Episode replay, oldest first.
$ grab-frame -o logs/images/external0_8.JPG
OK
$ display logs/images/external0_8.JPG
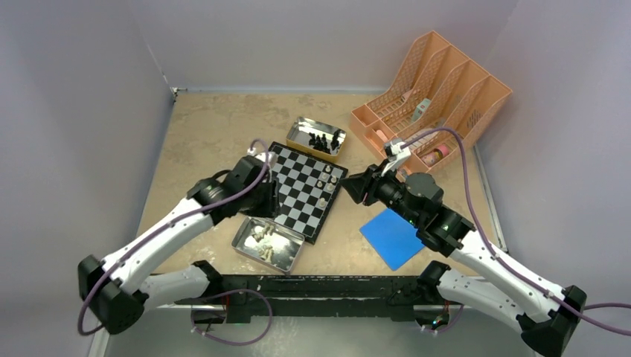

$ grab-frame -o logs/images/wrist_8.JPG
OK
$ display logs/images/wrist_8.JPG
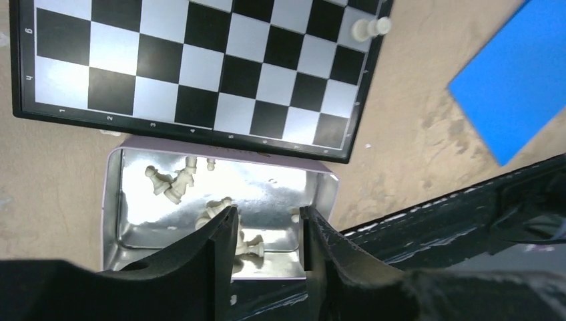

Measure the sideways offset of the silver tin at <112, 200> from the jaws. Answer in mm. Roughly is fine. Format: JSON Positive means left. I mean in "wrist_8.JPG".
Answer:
{"left_mm": 136}
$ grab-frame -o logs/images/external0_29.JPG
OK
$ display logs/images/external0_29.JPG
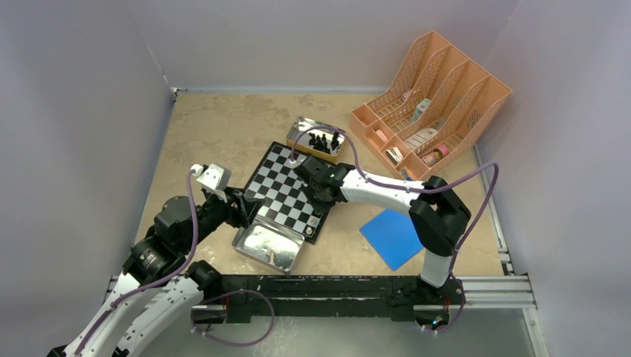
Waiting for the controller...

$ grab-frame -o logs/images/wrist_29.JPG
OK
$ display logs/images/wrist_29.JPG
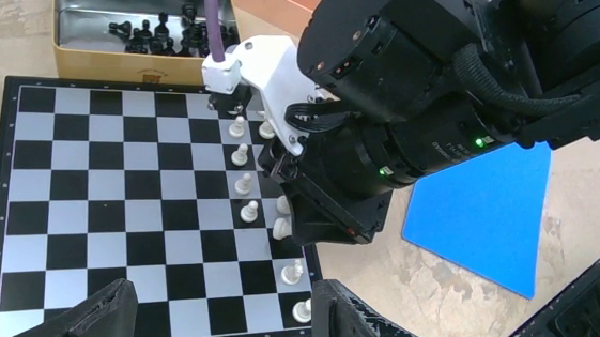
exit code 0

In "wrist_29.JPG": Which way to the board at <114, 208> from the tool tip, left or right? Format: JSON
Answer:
{"result": "left"}
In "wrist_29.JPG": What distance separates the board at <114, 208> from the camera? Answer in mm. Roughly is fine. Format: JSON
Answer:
{"result_mm": 405}
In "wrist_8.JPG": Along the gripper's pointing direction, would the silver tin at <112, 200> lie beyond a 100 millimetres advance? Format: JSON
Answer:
{"result": false}
